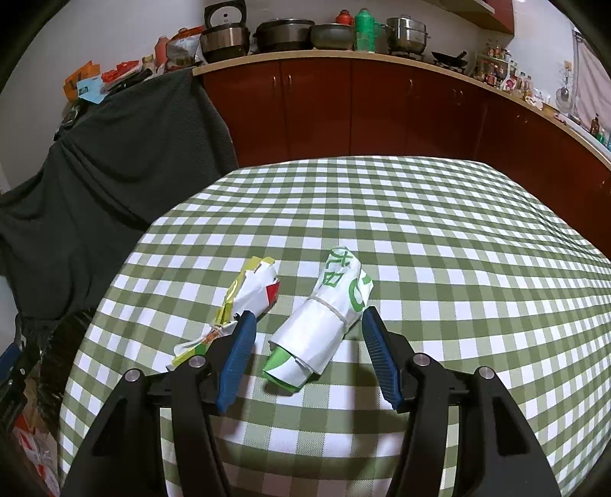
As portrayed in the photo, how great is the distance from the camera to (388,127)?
1106 mm

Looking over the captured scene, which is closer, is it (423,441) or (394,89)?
(423,441)

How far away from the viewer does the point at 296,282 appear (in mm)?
162

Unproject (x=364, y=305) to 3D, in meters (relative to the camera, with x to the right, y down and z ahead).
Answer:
(0.033, 0.028, 0.133)

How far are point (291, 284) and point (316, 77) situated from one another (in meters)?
1.109

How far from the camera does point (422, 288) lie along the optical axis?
15.3 cm

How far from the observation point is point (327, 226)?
8.01 inches

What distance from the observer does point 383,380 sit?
0.075 meters

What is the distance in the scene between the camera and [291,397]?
4.45 inches

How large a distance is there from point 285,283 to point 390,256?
3.26 inches

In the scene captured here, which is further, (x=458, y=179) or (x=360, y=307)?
(x=458, y=179)

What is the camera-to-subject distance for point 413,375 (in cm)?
6.8

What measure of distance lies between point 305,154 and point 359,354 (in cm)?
119.5

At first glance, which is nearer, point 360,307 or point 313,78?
point 360,307

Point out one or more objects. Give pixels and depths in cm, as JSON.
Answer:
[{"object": "crumpled wrapper", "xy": [248, 298], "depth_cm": 13.6}, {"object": "table", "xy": [439, 229], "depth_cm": 20.0}, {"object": "white roll", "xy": [328, 317], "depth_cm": 11.4}]

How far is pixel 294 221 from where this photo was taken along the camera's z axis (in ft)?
0.698

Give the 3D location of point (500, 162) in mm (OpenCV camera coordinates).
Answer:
(1375, -680, 1160)

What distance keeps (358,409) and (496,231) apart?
25.1 centimetres
